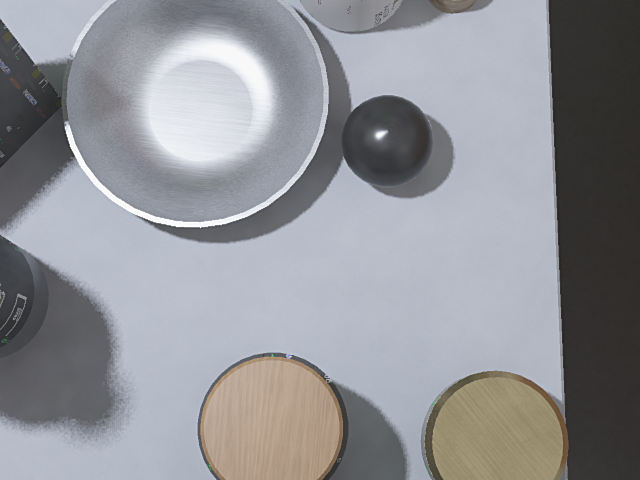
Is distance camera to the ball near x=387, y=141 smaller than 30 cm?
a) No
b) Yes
a
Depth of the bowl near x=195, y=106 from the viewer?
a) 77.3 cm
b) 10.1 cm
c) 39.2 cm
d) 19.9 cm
a
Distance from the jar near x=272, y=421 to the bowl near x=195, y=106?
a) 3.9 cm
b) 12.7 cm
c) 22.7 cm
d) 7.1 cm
c
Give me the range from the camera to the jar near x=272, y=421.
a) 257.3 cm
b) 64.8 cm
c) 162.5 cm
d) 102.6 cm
b
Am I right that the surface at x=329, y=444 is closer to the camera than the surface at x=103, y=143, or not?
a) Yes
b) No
a
